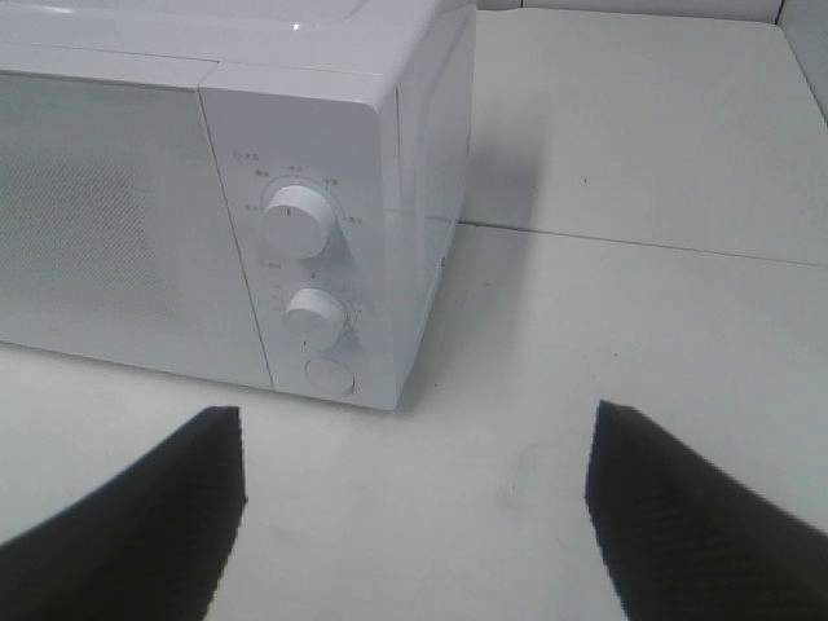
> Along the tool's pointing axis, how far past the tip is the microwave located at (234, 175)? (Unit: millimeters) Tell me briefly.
249 mm ahead.
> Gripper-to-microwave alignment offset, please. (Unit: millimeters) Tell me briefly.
Correction is 92 mm to the left and 3 mm up.
